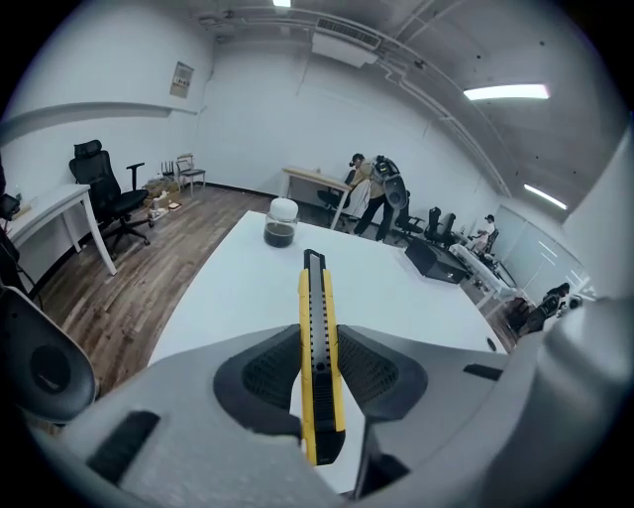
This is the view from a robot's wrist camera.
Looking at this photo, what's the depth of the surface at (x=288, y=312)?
225 mm
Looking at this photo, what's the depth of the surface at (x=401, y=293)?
349 mm
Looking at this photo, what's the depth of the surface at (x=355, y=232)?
2619 mm
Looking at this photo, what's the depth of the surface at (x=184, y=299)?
176 mm
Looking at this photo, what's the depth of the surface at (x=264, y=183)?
2666 mm
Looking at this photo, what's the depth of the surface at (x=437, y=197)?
2961 mm
